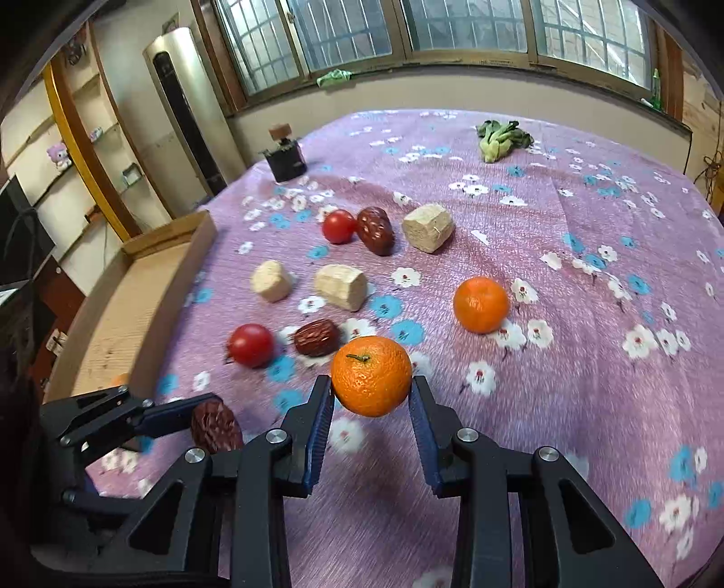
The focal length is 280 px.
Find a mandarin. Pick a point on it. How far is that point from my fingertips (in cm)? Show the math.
Where the fingertips would meet: pixel (371, 389), depth: about 12.9 cm
Mandarin: pixel (371, 375), depth: about 10.8 cm
Forward = object depth - fingertip depth = 10.8 - 12.9 = -2.1 cm
Right of the fingertips: about 0.0 cm
Down from the fingertips: about -1.2 cm
Distance = sqrt(forward^2 + right^2 + down^2) = sqrt((-2.1)^2 + 0.0^2 + (-1.2)^2) = 2.4 cm
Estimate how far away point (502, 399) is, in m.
0.13
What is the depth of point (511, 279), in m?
0.17
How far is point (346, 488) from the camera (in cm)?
12.3
